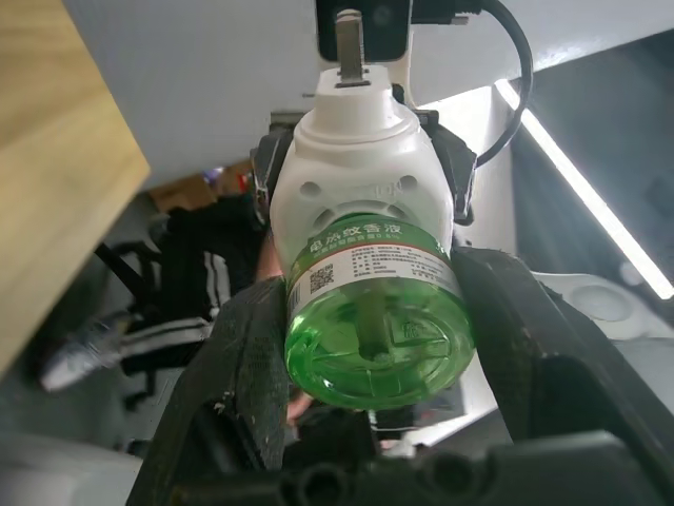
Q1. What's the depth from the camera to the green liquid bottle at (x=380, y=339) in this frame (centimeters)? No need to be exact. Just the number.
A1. 9

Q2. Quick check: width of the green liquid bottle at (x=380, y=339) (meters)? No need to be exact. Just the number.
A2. 0.04

